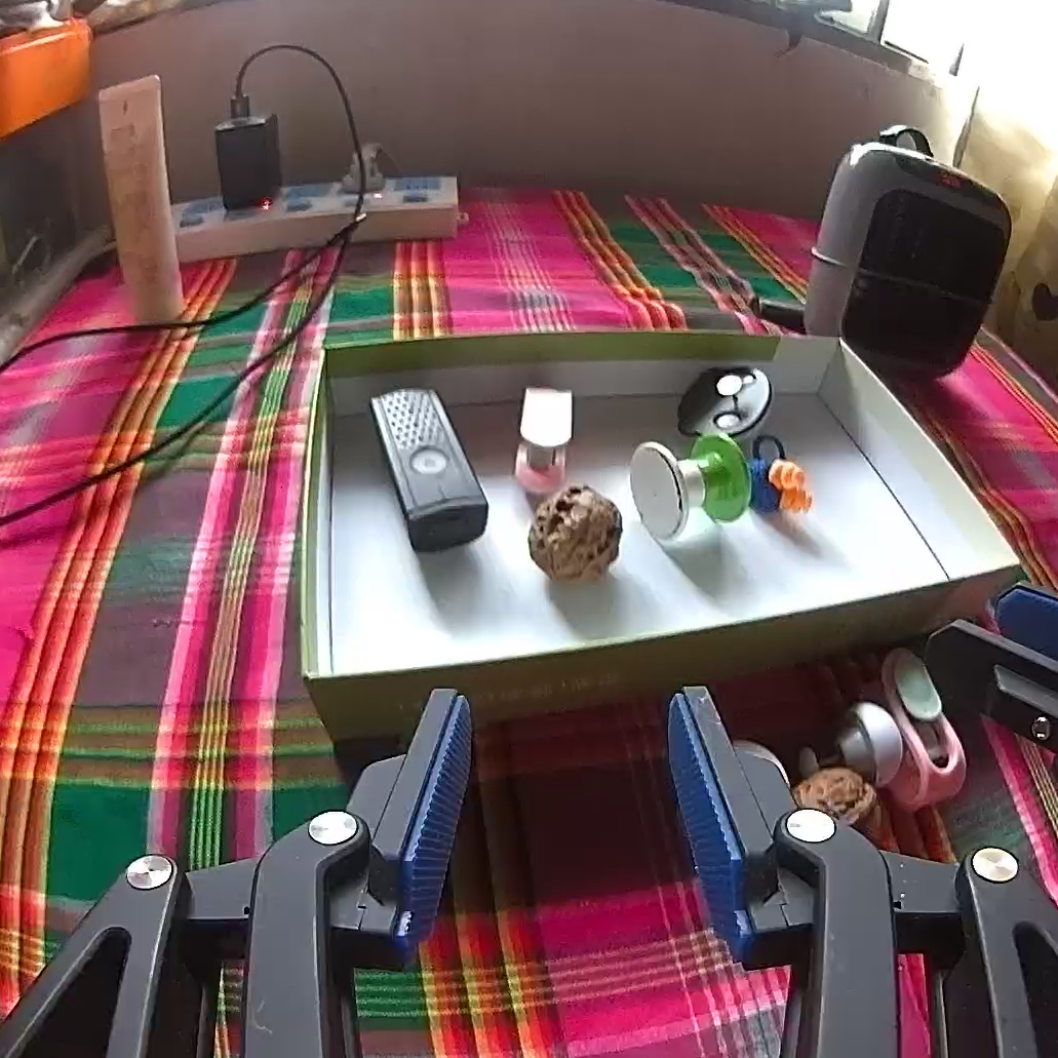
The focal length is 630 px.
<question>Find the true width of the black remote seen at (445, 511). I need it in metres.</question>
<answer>0.025 m.</answer>
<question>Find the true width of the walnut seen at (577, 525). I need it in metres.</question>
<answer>0.028 m.</answer>
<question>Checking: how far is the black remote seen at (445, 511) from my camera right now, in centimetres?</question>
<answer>19.3 cm.</answer>
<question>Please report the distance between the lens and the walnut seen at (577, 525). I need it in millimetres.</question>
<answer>187 mm.</answer>
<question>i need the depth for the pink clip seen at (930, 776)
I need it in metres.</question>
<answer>0.151 m.</answer>
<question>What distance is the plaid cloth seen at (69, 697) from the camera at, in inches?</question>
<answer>6.0 in.</answer>
